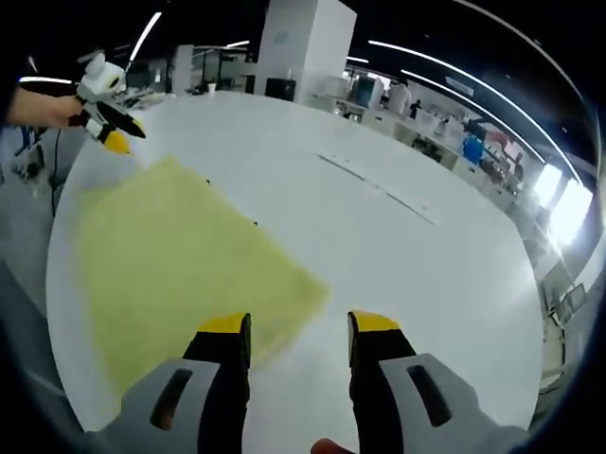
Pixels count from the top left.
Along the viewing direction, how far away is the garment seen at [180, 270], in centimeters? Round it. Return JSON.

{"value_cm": 17}

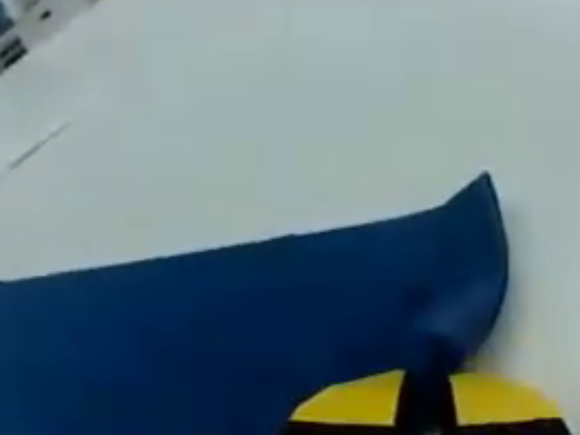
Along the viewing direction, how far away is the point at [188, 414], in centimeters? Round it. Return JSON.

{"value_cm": 15}

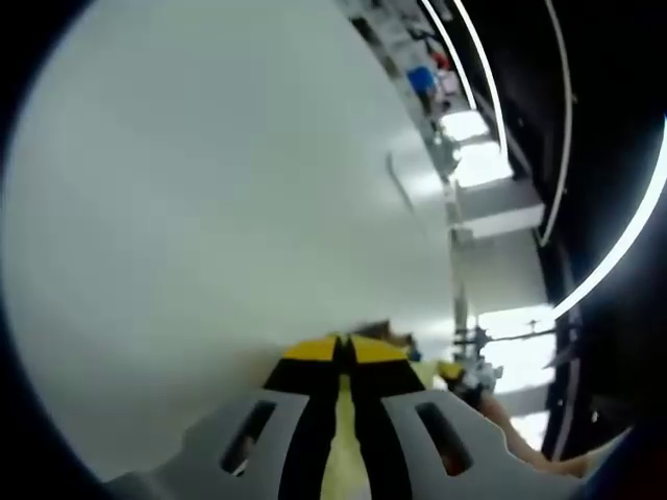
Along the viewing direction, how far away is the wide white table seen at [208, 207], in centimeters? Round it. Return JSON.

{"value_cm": 12}

